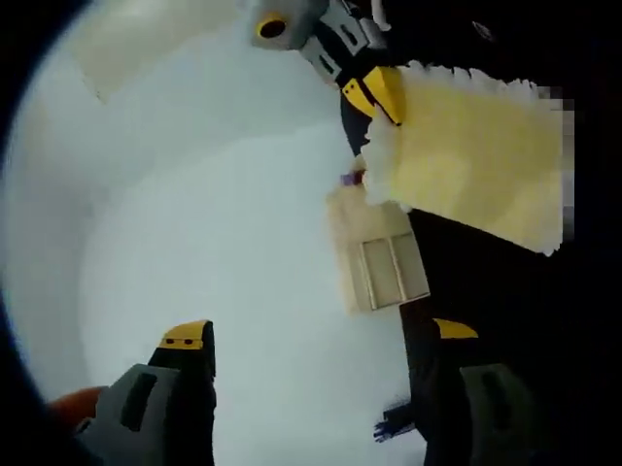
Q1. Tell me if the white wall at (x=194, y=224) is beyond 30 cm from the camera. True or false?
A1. True

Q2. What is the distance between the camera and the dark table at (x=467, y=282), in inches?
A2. Around 8.8 in.

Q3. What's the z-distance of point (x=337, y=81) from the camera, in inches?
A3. 6.0 in.

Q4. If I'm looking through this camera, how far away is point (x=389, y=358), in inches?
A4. Roughly 19.0 in from the viewpoint.

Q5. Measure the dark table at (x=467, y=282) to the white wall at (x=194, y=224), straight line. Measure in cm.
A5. About 79.9 cm.

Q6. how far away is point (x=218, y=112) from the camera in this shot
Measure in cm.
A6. I'd estimate 61.5 cm.

